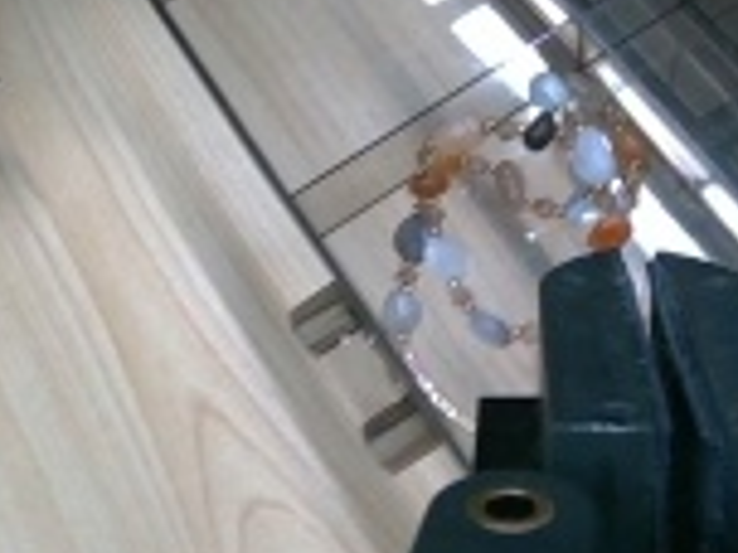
Looking at this photo, what's the depth of the spot at pixel x=26, y=414? about 27.6cm
How much distance lies between the spot at pixel x=487, y=7 and the spot at pixel x=152, y=196, point to point? about 11.0cm
At what distance from the camera does the spot at pixel x=152, y=196 appear? about 29.9cm
How far back from the spot at pixel x=31, y=458 is the spot at pixel x=75, y=99 along the optical axis? about 4.7cm
